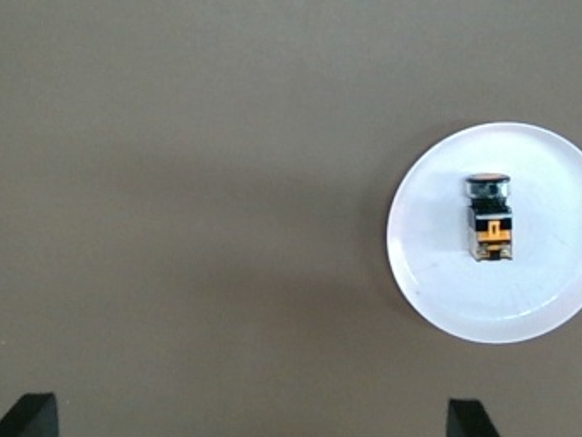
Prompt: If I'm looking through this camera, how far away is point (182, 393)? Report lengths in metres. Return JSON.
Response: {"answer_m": 0.607}

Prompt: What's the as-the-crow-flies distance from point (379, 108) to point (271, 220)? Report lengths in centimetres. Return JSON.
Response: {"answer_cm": 13.1}

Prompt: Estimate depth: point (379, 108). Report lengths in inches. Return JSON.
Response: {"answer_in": 21.3}

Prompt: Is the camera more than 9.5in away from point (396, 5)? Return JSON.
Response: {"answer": true}

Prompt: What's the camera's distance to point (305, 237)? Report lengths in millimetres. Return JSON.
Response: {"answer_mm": 569}

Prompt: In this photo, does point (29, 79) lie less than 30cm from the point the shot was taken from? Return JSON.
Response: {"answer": false}

